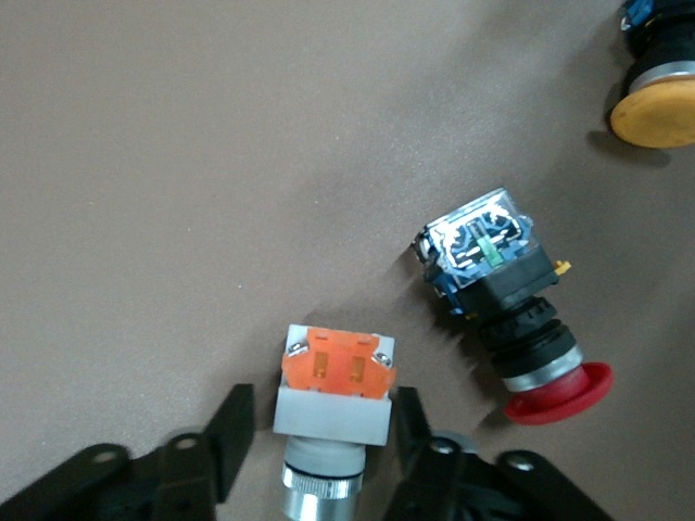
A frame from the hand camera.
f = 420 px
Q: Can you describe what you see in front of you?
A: Three electrical push-button-style components lie on a plain greyish-brown surface. One has a wide red cap and a clear housing, one at the top right corner has a yellowish cap and is partly cut off, and one has a white and orange body. Your black gripper fingers reach in from the bottom, on either side of the white and orange one.
Q: Which is nearest the camera out of the point at <331, 396> and pixel <622, 345>?
A: the point at <331, 396>
Q: Work out how far the red-capped dark button at <510, 315> is from the point at <331, 396>.
A: about 0.066 metres
Q: Tell me how far into the scene the red-capped dark button at <510, 315> sits, measured from the camera.
A: about 0.143 metres
Q: Depth check: is pixel <87, 458> in front of pixel <561, 261> from the camera's point of view?
A: yes
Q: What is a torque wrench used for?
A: Tightening fasteners to a set torque
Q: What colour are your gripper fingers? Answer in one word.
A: Black
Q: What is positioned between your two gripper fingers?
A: A white and orange component with a metallic collar
